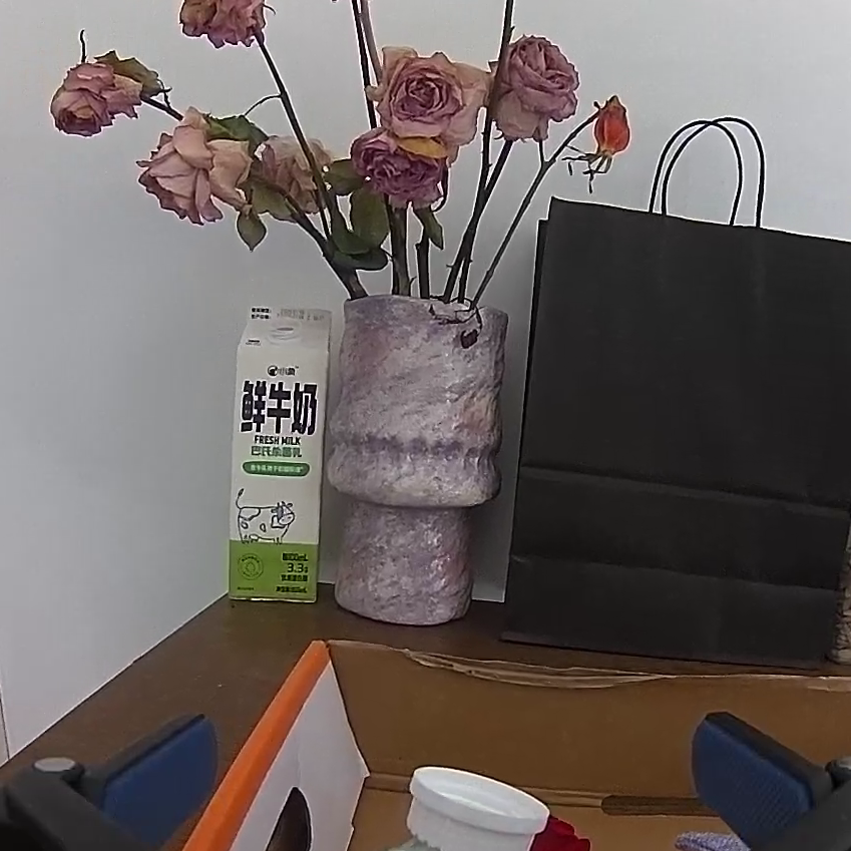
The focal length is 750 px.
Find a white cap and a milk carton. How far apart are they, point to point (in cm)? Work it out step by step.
White cap: at (478, 815), depth ≈ 19.6 cm
Milk carton: at (277, 456), depth ≈ 56.6 cm
Offset in the image plane ≈ 19.9 cm
Depth offset = 56.6 - 19.6 = 37.0 cm
Straight-line distance = √(offset in the image plane² + depth offset²) = √(19.9² + 37.0²) = 42.0 cm
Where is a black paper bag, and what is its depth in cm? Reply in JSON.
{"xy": [693, 435], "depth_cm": 51.6}
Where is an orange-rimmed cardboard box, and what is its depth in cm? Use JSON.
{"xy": [562, 706], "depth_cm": 32.2}
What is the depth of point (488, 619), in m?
0.60
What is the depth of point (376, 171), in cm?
41.8
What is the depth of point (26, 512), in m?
0.71
